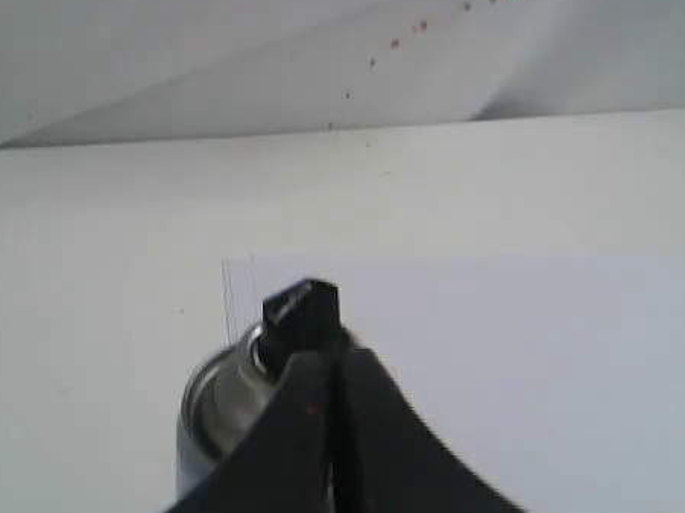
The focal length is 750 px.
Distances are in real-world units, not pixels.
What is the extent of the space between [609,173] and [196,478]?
0.544 metres

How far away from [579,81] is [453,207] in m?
0.250

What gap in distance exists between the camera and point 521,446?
1.193 feet

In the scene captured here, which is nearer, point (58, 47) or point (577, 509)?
point (577, 509)

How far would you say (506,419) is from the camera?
0.378 m

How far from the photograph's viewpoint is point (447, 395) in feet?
1.276

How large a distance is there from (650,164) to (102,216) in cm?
46.3

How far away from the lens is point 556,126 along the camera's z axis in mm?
713

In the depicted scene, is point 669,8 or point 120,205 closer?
point 120,205

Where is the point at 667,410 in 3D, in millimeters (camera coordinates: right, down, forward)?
(169, 80, 398)

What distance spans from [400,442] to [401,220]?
45.2 centimetres

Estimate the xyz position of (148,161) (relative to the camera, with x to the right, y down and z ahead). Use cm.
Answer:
(-14.9, -7.3, 56.9)

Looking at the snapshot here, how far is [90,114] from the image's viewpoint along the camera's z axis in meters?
0.573

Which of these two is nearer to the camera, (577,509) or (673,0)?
(577,509)

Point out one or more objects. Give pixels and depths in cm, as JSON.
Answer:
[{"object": "can", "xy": [220, 407], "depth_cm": 18.1}, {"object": "paper", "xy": [527, 377], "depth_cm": 40.6}]

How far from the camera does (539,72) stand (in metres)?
0.697

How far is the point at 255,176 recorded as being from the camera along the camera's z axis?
1.868 ft

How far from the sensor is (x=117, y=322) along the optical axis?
407 mm
